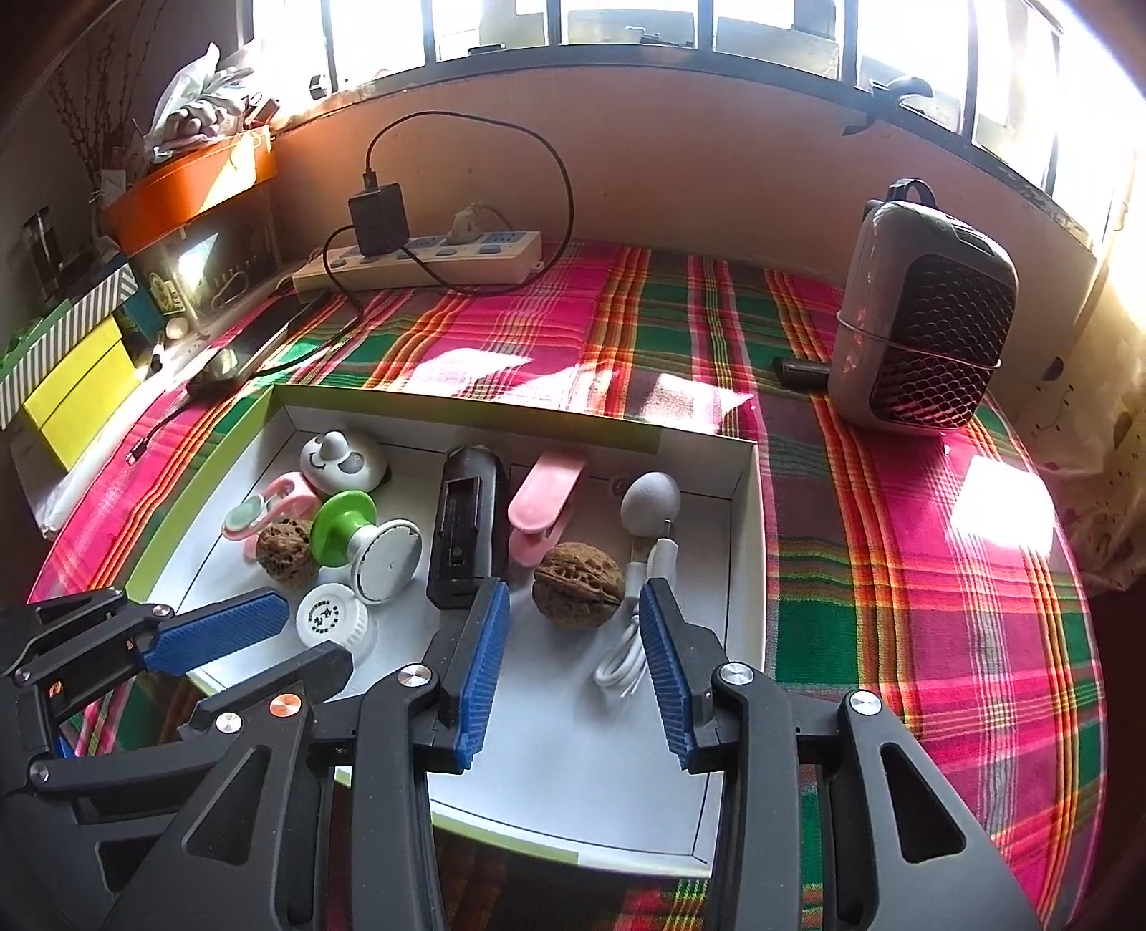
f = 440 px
Give me the signed offset of the small heater from the camera along each of the axes x right, y up, z forward, in inches.
(6.7, 3.1, 5.9)
Determine the vector, in inches, from the camera's origin to the power strip, with components along x right, y up, z forward.
(-2.2, 7.1, 12.6)
Please state where the pink clip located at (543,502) is relative to the camera as three numbers (x, y, z) in inches, using axes x right, y up, z forward.
(-0.4, -0.3, 6.1)
